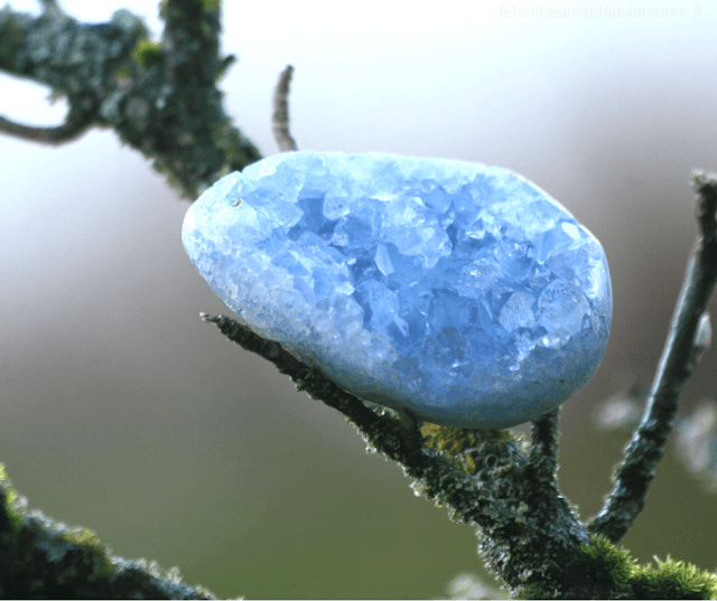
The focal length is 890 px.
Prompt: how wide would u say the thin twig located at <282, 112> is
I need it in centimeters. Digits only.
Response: 0.4

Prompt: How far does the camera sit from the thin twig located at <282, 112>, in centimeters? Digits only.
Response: 21.5

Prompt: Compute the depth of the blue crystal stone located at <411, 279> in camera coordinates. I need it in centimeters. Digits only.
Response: 15.6

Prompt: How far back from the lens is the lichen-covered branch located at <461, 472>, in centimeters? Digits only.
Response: 16.4

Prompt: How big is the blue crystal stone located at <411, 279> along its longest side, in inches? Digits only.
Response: 3.0

